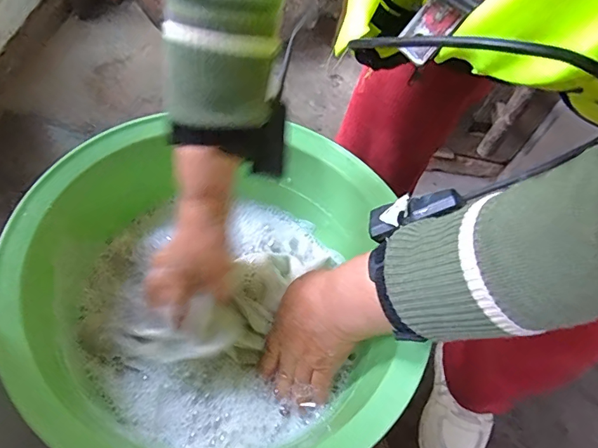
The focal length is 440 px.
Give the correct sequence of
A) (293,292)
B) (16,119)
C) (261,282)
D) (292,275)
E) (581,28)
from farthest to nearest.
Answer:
(16,119) > (292,275) > (261,282) > (293,292) > (581,28)

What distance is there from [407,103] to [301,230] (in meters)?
0.259

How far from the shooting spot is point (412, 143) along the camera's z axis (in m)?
0.692

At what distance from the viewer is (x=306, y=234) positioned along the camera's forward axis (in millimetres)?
531

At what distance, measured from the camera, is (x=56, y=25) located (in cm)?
120.3

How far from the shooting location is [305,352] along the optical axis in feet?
1.294

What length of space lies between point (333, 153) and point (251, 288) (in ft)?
0.542

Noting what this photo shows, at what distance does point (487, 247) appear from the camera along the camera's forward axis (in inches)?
9.30

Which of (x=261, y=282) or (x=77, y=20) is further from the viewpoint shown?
(x=77, y=20)

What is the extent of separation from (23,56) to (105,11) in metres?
0.309

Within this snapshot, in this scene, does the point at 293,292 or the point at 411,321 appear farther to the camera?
the point at 293,292

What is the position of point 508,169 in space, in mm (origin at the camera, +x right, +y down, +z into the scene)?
(482, -122, 1079)

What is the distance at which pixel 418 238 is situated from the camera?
0.935 feet

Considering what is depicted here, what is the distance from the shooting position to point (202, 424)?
388 mm

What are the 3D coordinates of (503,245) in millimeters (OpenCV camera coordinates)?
(102, 12, 230)

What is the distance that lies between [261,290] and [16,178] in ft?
2.622

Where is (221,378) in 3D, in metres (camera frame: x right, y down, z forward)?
(-0.075, 0.150, 0.410)

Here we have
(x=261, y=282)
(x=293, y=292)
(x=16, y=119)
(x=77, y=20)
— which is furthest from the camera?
(x=77, y=20)

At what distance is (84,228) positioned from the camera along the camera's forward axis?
0.425 metres

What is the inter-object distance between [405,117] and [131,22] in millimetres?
1013

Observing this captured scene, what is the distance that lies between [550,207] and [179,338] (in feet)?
0.974

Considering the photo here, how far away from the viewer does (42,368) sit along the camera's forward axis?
31.4 cm

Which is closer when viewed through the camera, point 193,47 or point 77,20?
point 193,47
